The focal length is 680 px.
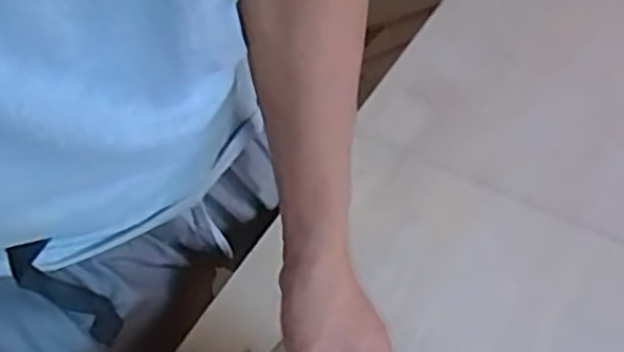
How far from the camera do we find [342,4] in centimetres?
47.9

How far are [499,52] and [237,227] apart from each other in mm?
410

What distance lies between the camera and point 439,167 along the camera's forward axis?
758 millimetres

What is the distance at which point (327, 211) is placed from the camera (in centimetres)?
48.4

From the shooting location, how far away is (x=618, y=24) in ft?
2.816

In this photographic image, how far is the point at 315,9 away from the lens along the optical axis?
47.3cm

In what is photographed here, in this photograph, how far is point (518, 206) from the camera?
719mm

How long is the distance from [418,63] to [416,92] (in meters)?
0.045

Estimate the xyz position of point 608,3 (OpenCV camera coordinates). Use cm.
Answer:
(40.8, -23.9, 86.9)

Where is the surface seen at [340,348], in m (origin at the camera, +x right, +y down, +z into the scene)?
(0.024, 0.123, 0.487)

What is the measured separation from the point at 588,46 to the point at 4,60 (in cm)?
74.7

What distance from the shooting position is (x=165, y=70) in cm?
38.0

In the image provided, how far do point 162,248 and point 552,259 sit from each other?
1.274ft

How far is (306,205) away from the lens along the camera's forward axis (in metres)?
0.489

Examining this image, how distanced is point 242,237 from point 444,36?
0.371 metres

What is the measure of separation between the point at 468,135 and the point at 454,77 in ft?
0.294

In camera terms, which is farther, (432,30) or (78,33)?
(432,30)

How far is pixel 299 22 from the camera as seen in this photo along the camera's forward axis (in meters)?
0.476

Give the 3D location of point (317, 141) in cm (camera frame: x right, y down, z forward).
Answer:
(0.8, -2.4, 48.7)
